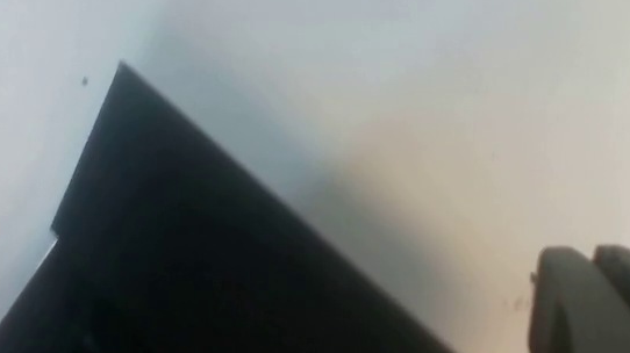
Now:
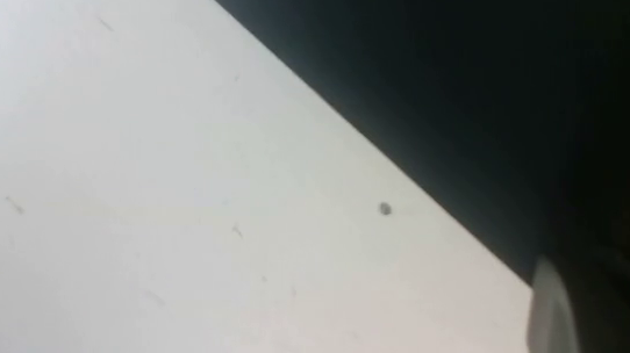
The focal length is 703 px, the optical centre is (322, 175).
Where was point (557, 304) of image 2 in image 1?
on the gripper
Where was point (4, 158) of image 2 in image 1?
out of view
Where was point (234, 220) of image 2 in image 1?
out of view
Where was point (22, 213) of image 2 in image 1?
out of view
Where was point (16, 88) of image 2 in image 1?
out of view
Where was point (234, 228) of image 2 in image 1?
out of view
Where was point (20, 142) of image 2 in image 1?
out of view
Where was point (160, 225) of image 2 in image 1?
out of view
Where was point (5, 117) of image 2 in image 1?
out of view
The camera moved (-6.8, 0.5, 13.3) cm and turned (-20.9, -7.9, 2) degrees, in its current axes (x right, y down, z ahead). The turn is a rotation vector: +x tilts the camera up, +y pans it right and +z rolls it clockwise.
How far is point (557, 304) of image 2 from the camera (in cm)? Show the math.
In image 1: it moves with the camera, so can't triangulate
Depth ≈ 9.7 cm
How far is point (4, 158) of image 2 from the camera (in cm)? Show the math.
In image 1: out of view, so can't triangulate
Depth ≈ 25.0 cm
